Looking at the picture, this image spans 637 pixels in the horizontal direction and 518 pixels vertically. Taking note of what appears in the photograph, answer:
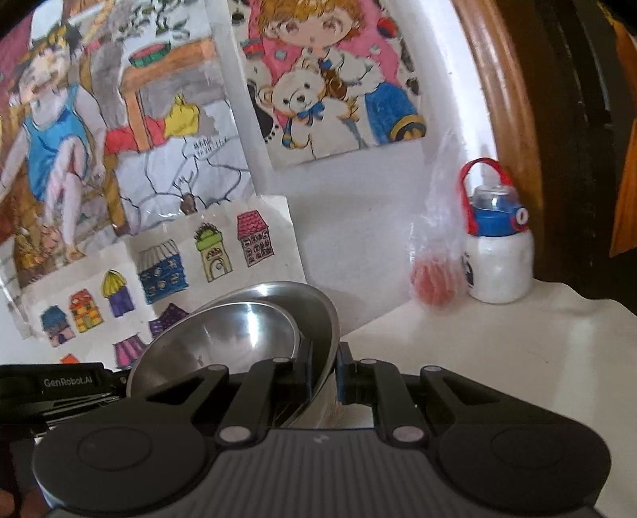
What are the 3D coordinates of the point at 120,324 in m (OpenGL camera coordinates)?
(-0.247, -0.058, -0.293)

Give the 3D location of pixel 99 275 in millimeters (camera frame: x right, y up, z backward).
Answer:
(-260, 1, -270)

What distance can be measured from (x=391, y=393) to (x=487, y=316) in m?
0.354

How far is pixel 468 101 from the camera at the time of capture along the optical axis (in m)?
0.389

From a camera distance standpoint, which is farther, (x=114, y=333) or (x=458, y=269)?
(x=458, y=269)

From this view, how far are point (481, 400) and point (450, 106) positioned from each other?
0.507m

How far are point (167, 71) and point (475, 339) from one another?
19.47 inches

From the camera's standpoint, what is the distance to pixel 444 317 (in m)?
0.391

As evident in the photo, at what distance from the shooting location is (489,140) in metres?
0.392

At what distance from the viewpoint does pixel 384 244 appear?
42.4 centimetres

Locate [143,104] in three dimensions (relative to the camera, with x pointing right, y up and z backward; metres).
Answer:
(-0.201, 0.192, -0.243)

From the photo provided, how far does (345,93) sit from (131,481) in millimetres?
418

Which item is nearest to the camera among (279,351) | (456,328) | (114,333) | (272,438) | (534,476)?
(534,476)

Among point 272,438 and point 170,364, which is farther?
point 170,364

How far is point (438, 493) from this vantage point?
0.037 m

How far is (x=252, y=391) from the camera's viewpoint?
0.245ft

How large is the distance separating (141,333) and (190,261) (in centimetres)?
11.1

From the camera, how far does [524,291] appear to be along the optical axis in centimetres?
35.5

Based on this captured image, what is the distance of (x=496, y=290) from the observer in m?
0.361

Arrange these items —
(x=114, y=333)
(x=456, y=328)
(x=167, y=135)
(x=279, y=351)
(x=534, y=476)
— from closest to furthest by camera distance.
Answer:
1. (x=534, y=476)
2. (x=279, y=351)
3. (x=167, y=135)
4. (x=114, y=333)
5. (x=456, y=328)

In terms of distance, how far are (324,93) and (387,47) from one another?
147 millimetres

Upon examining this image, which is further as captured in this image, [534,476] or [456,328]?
[456,328]

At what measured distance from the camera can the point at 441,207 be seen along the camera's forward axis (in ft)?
1.125
